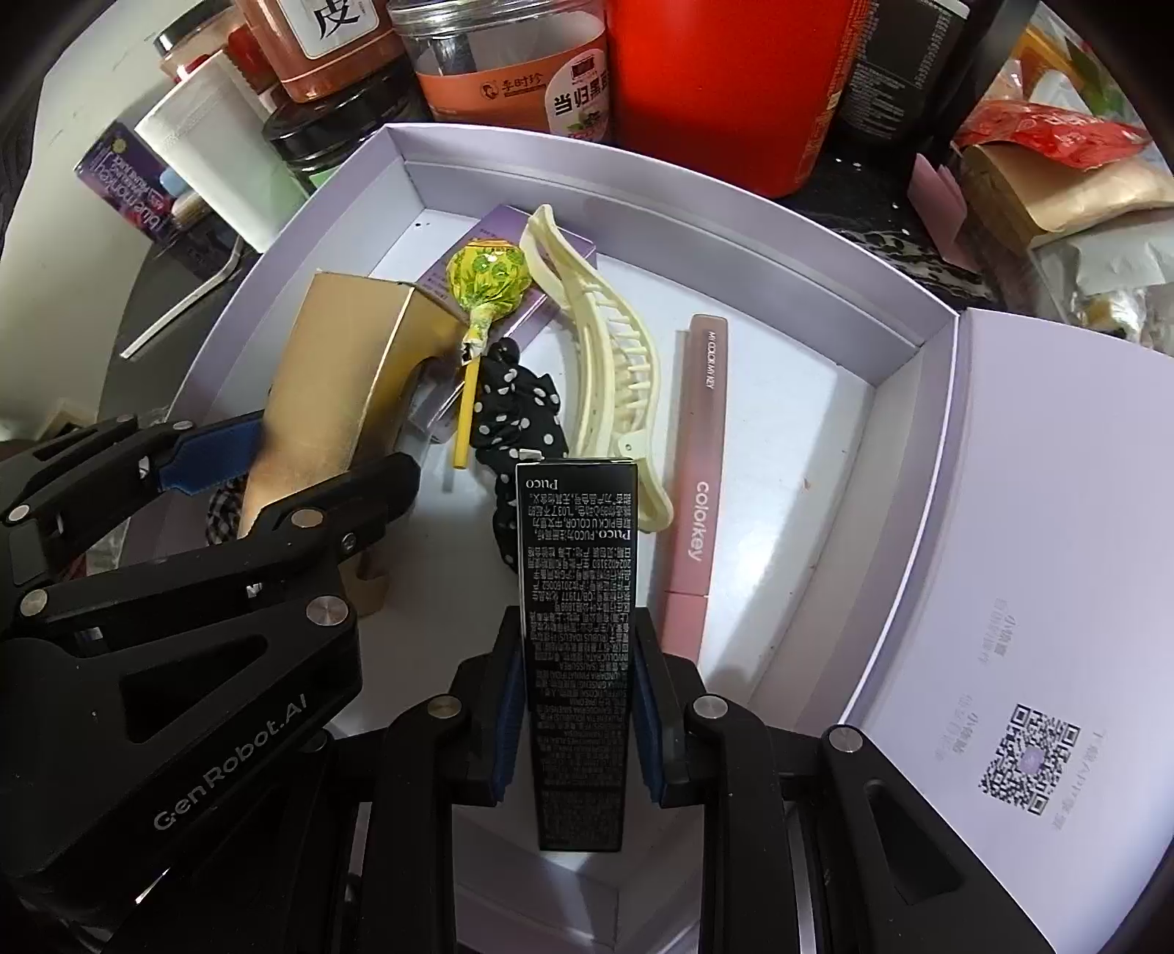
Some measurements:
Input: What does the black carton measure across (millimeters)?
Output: It measures about 23 millimeters.
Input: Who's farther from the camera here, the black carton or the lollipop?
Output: The lollipop is deeper.
